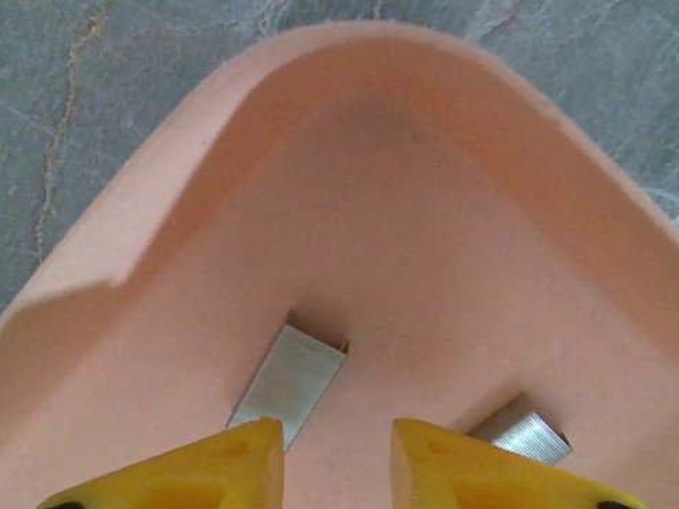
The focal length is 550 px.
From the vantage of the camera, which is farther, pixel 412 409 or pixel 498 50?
pixel 412 409

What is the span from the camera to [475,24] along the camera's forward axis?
8.5 cm

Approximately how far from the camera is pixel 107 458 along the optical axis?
0.11 m

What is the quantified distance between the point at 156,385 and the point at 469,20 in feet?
0.29

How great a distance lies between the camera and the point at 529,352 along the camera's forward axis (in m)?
0.10

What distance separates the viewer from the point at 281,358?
0.10m

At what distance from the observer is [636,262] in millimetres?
97

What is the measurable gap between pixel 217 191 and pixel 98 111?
0.081 ft

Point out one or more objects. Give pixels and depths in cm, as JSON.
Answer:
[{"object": "tray", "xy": [164, 231], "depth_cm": 9.6}, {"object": "staples", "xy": [290, 384], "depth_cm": 10.0}]

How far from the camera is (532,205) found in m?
0.09

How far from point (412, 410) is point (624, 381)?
1.59 inches

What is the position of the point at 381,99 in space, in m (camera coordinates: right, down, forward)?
(0.007, -0.026, 0.089)

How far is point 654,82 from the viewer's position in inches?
3.43

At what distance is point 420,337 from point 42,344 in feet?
0.24

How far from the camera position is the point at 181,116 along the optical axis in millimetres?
91

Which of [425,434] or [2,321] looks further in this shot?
[2,321]

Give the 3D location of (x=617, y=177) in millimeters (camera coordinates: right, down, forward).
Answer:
(47, -13, 92)
